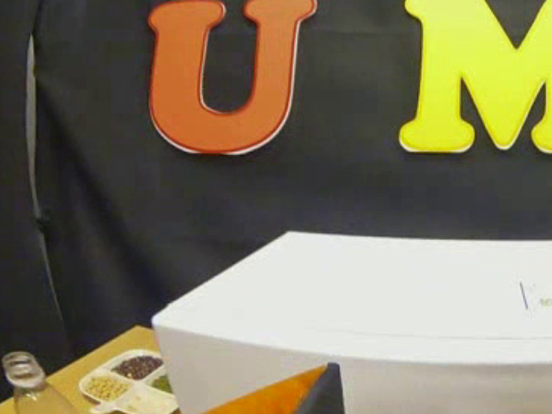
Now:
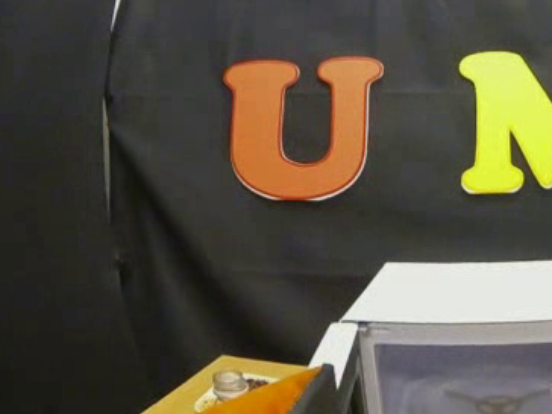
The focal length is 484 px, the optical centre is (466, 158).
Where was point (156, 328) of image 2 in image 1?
[78, 295]
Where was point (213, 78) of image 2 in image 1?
[139, 20]
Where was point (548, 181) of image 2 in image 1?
[504, 140]
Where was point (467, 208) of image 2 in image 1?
[406, 169]
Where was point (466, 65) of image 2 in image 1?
[413, 1]
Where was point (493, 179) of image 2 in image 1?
[437, 135]
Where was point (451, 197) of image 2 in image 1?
[387, 156]
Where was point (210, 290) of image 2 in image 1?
[128, 253]
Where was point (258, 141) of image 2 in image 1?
[178, 88]
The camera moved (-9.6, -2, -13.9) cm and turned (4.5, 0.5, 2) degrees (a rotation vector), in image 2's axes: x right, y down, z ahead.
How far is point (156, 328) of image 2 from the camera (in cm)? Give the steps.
Same point in image 1: (78, 295)
Lens distortion: too large to triangulate
Estimated depth: about 74.5 cm
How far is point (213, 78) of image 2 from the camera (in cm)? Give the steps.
Same point in image 1: (139, 20)
Lens distortion: too large to triangulate
Estimated depth: about 80.1 cm
